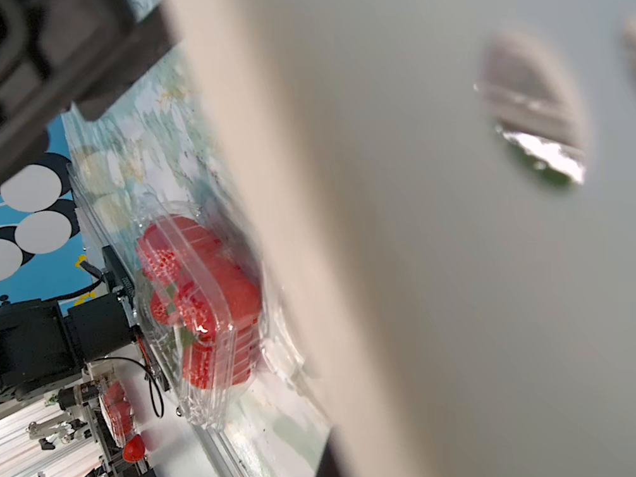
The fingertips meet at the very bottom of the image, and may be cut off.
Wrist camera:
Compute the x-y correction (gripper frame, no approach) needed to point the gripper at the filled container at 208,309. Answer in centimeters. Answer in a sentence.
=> The gripper should go 6.1 cm to the left and 4.5 cm down.
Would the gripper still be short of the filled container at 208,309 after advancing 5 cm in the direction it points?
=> yes
